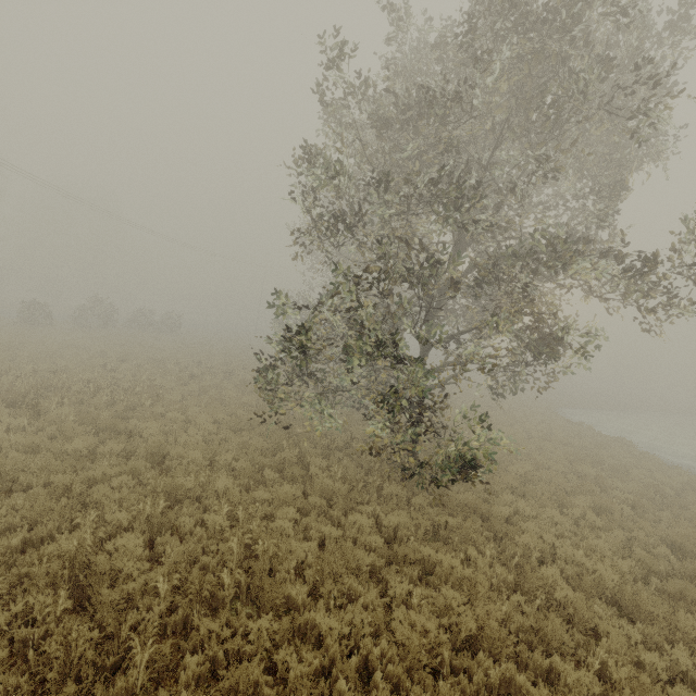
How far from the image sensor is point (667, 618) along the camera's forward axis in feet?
21.0

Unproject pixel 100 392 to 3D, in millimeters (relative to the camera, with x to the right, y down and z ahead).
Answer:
(-9481, 1688, 13336)

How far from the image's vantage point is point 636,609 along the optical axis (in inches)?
265

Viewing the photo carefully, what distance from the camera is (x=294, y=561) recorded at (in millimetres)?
6457

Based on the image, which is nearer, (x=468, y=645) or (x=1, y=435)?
(x=468, y=645)

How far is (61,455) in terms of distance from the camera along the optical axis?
29.6 ft

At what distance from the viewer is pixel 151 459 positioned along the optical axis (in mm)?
9719

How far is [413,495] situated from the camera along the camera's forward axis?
10430mm

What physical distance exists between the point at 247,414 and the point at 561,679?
11.9 meters

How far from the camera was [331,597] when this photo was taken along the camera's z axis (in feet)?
19.4

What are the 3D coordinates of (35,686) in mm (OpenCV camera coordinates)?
(-3720, 4031, 4141)

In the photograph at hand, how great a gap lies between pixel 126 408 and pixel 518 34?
1545cm

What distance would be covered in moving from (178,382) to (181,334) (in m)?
23.2

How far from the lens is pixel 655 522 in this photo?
448 inches

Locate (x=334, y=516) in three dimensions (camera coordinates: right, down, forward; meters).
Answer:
(-0.33, 4.12, 8.52)

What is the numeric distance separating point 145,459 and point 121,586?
4.79 meters

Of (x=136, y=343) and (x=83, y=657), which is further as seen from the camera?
(x=136, y=343)

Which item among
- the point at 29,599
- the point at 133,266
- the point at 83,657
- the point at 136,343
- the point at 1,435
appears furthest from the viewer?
the point at 133,266

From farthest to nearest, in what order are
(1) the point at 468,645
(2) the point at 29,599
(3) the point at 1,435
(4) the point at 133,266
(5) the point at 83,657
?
(4) the point at 133,266 > (3) the point at 1,435 > (1) the point at 468,645 > (2) the point at 29,599 > (5) the point at 83,657
